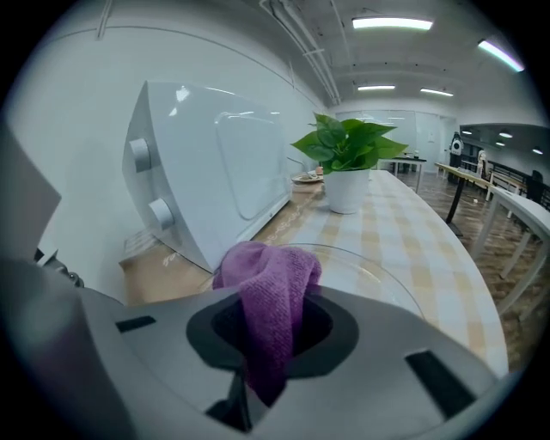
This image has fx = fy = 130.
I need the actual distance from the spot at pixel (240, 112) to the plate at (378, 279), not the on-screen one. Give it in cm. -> 29.9cm.
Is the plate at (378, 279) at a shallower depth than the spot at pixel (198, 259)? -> Yes.
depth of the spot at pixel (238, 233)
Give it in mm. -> 195mm.
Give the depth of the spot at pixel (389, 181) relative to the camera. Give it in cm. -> 41.7cm.
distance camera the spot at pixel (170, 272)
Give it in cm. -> 18.9cm.
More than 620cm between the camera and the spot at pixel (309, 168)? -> No.
